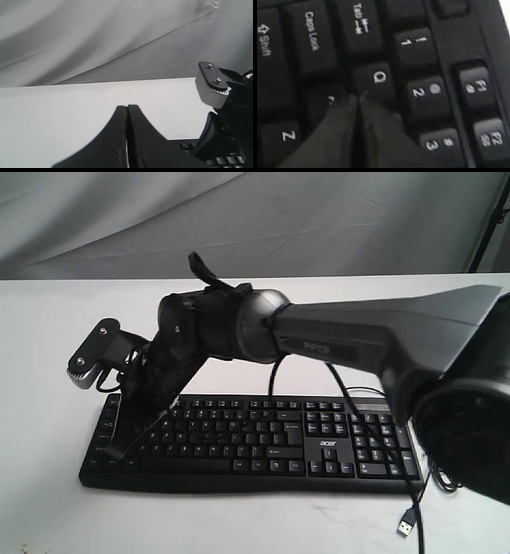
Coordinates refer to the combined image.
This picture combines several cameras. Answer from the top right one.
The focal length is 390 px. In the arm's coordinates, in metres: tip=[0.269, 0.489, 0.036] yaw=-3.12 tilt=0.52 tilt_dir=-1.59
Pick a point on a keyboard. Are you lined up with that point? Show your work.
Keyboard: at (308, 41)
Where the gripper would land: (351, 129)
Offset right in the image ≈ -0.018 m
Offset up in the image ≈ 0.034 m
Image right, in the arm's axes = (cos(yaw), sin(yaw)) = (cos(-3.12), sin(-3.12)) = (-1.000, -0.022)
Image up, in the arm's axes = (-sin(yaw), cos(yaw)) = (0.022, -1.000)
Move = offset right × image right + offset up × image up = -0.018 × (-1.000, -0.022) + 0.034 × (0.022, -1.000) = (0.019, -0.034) m
Target = tip + move = (0.269, 0.489) + (0.019, -0.034) = (0.288, 0.455) m
Length of the move = √(0.019² + (-0.034)²) = 0.039 m
Lined up (within 0.02 m)? 0.039 ≥ 0.02, so no
